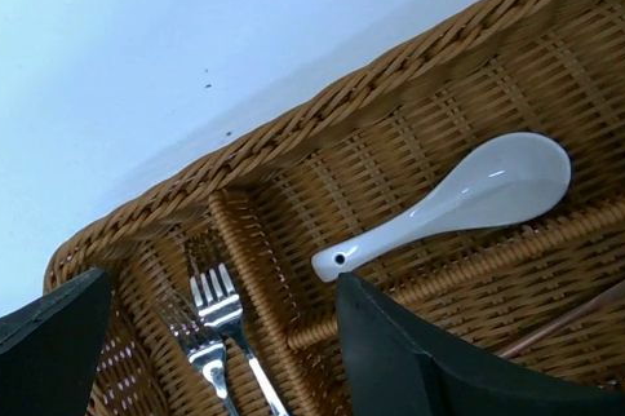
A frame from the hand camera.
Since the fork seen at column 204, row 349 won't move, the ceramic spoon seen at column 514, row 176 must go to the left in the image to meet it.
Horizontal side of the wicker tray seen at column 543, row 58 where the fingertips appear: left
